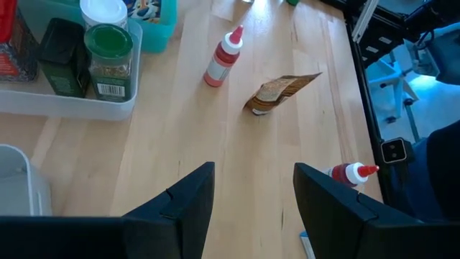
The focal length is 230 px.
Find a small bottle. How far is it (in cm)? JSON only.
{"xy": [226, 56], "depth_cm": 32.8}
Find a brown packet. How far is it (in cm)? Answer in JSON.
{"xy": [277, 90], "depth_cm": 34.5}
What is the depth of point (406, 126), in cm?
200.3
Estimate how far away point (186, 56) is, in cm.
39.7
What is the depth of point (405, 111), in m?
2.092
